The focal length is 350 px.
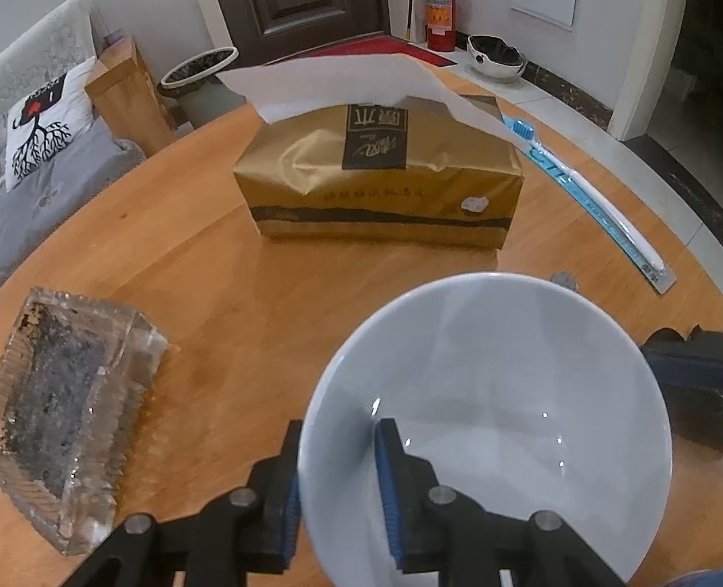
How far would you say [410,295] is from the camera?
11.5cm

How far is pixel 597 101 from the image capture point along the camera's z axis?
1032 millimetres

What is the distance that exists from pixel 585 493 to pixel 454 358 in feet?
0.26

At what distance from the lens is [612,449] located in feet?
0.32

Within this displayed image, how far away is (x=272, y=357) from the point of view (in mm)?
190

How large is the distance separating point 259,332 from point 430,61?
169.6 cm

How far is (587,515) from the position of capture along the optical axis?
0.299 ft

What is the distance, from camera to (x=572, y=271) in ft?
0.67

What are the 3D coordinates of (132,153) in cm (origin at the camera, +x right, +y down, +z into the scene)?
(-49.2, -32.8, 61.2)

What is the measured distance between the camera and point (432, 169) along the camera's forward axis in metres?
0.17

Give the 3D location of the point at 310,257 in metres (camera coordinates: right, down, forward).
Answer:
(-0.032, -0.023, 0.223)

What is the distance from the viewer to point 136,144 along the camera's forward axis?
0.62 meters

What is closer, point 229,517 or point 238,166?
point 229,517

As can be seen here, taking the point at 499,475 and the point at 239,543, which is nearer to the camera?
the point at 239,543

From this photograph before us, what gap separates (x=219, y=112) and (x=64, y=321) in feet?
3.54

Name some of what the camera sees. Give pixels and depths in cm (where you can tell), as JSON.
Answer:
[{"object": "round wooden table", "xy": [229, 318], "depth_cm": 20.5}, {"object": "white bowl", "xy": [504, 396], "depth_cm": 13.2}, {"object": "glass ashtray", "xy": [67, 403]}, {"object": "packaged toothbrush", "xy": [596, 203], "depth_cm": 23.1}, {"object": "gold tissue box", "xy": [378, 173], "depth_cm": 17.3}]

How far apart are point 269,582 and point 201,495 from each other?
5.9 cm

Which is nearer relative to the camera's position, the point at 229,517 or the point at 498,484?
the point at 229,517
